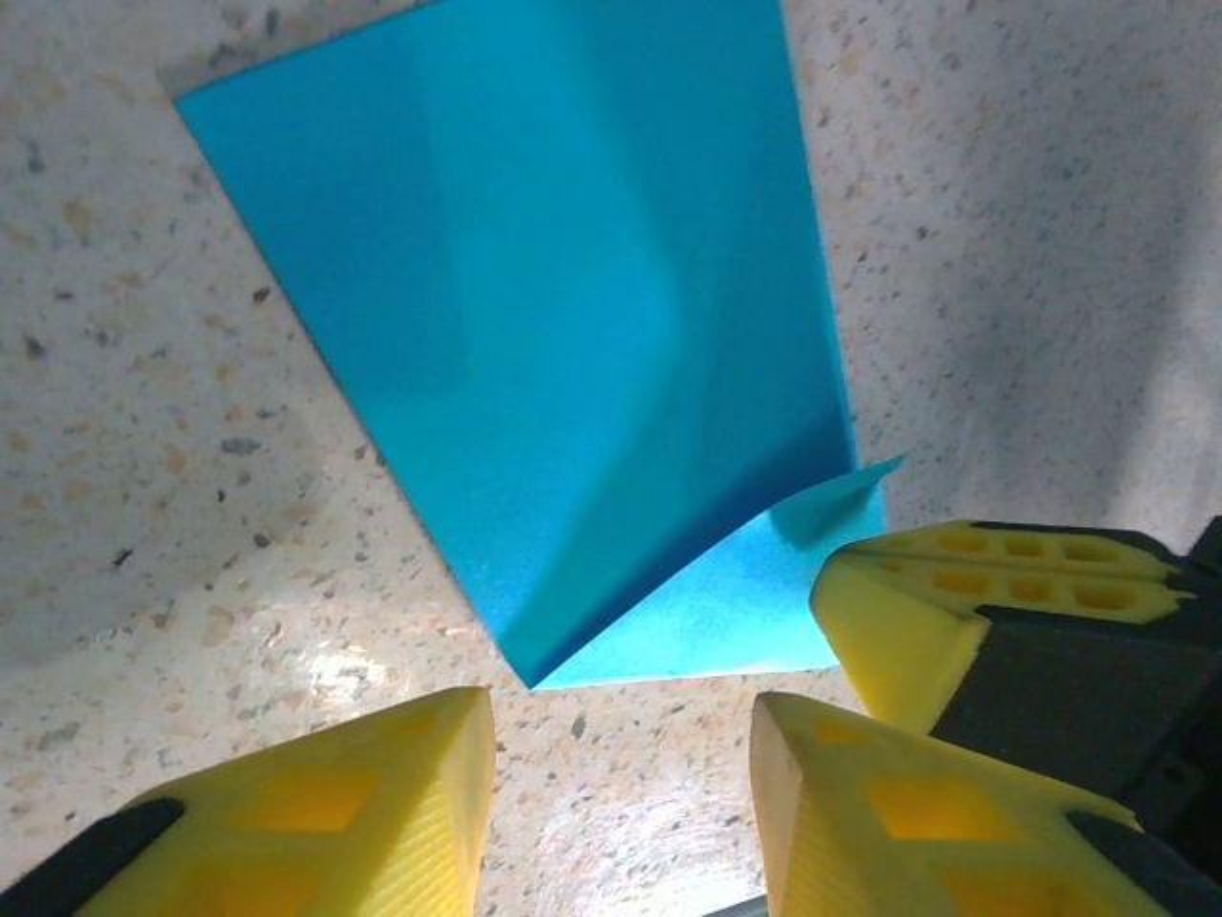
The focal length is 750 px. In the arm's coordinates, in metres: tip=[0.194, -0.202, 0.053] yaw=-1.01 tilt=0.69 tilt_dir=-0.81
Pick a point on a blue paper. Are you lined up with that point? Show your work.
Blue paper: pixel (527, 214)
Spot straight below the gripper: (460, 593)
Gap right in the picture: about 0.015 m
Gap up in the picture: about 0.060 m
Picture right, in the arm's axes = (cos(yaw), sin(yaw)) = (cos(-1.01), sin(-1.01)) = (0.532, -0.847)
Picture up, in the arm's axes = (-sin(yaw), cos(yaw)) = (0.847, 0.532)
Move = gap right * picture right + gap up * picture up = 0.015 * (0.532, -0.847) + 0.060 * (0.847, 0.532) = (0.059, 0.019) m
New position = tip + move = (0.194, -0.202) + (0.059, 0.019) = (0.253, -0.183) m
Distance to move = sqrt(0.059^2 + 0.019^2) = 0.062 m
Lined up (within 0.02 m)? 0.062 >= 0.02, so no
